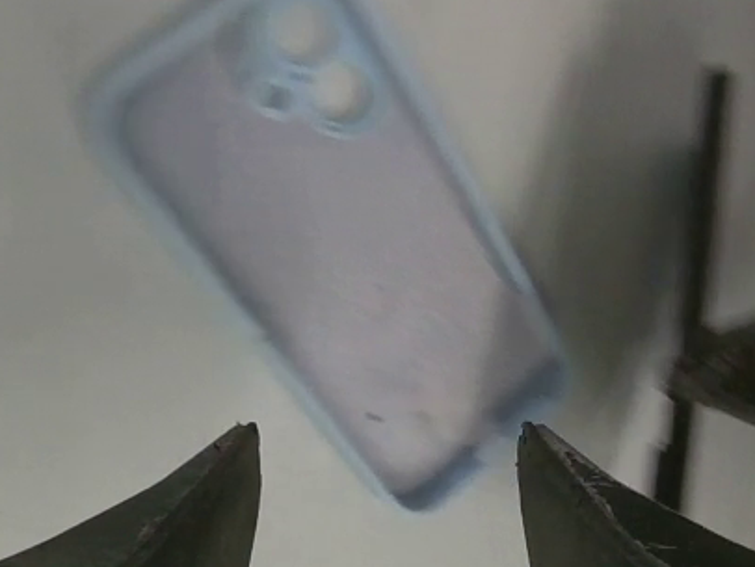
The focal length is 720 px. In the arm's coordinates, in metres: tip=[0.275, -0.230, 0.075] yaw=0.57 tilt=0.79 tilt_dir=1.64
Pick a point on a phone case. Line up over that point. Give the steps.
Phone case: at (281, 145)
Where the gripper would land: (295, 374)
Error right in the picture ≈ -0.001 m
Error up in the picture ≈ 0.063 m
Picture right, in the arm's axes = (cos(yaw), sin(yaw)) = (cos(0.57), sin(0.57)) = (0.842, 0.540)
Picture up, in the arm's axes = (-sin(yaw), cos(yaw)) = (-0.540, 0.842)
Move = error right × picture right + error up × picture up = -0.001 × (0.842, 0.540) + 0.063 × (-0.540, 0.842) = (-0.035, 0.053) m
New position = tip + move = (0.275, -0.230) + (-0.035, 0.053) = (0.240, -0.177) m
Length of the move = √((-0.035)² + 0.053²) = 0.064 m
Lined up before the move (within 0.02 m)? 0.064 ≥ 0.02, so no
